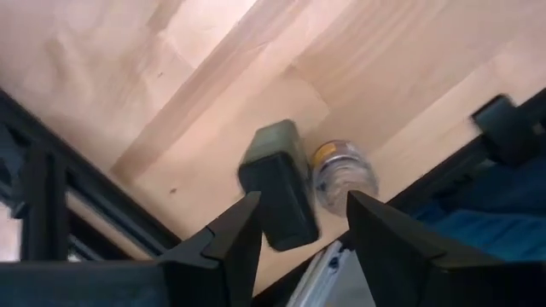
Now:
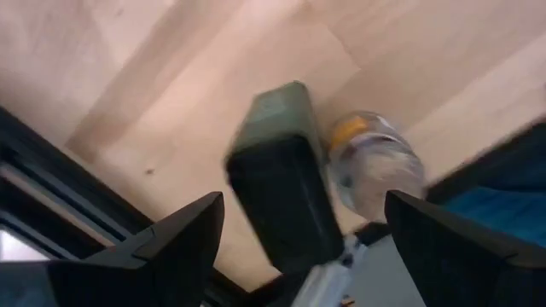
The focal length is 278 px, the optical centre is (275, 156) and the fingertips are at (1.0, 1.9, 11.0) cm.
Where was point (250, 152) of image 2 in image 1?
[252, 165]
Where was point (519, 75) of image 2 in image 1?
[450, 110]
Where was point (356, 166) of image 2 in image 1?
[328, 176]
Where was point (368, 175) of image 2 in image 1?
[336, 182]
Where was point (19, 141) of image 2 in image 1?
[78, 166]
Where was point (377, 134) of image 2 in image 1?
[344, 155]
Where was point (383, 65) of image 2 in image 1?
[350, 107]
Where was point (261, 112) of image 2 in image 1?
[261, 139]
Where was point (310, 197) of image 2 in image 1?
[295, 196]
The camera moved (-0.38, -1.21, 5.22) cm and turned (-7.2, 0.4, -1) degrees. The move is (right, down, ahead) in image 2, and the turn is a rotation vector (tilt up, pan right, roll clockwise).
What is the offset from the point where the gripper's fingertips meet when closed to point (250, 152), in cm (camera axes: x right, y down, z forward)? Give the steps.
Match in image 1: (252, 165)
Lens distortion: small
Corrected for the turn = (252, 165) rotated by (7.2, -0.4, 1) degrees = (250, 130)
Disparity in y = 130 - 152 = -22 px
Pixels from centre = 130 - 156 = -26 px
Depth = (focal length * move down - pixels from centre * move ahead) / disparity = (278 * (-1.21) - (-26) * 5.22) / (-22) = (-336.38 - (-135.72)) / (-22) = -200.66 / (-22) = 9.1 cm
Right of the camera = (x - centre x) * depth / focal length = (250 - 275) * 9.1 / 278 = -0.8 cm
Down from the camera = (y - centre y) * depth / focal length = (152 - 156) * 9.1 / 278 = -0.1 cm
From the fingertips = (right, down, depth) - fingertips = (-0.8, -0.1, 9.1) - (1.0, 1.9, 11.0) = (-1.8, -2.0, -1.9) cm
Is that point where the fingertips would close? no
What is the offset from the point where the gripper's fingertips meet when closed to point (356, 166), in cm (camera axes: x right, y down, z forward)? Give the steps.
Match in image 1: (328, 176)
Lens distortion: small
Corrected for the turn = (328, 176) rotated by (7.2, -0.4, 1) degrees = (326, 142)
Disparity in x = 326 - 356 = -30 px
Pixels from centre = 326 - 275 = 51 px
Depth = (focal length * move right - pixels from centre * move ahead) / disparity = (278 * (-0.38) - 51 * 5.22) / (-30) = (-105.64 - 266.22) / (-30) = -371.86 / (-30) = 12.4 cm
Right of the camera = (x - centre x) * depth / focal length = (356 - 275) * 12.4 / 278 = 3.6 cm
Down from the camera = (y - centre y) * depth / focal length = (166 - 156) * 12.4 / 278 = 0.4 cm
From the fingertips = (right, down, depth) - fingertips = (3.6, 0.4, 12.4) - (1.0, 1.9, 11.0) = (2.6, -1.5, 1.4) cm
Is that point where the fingertips would close? no
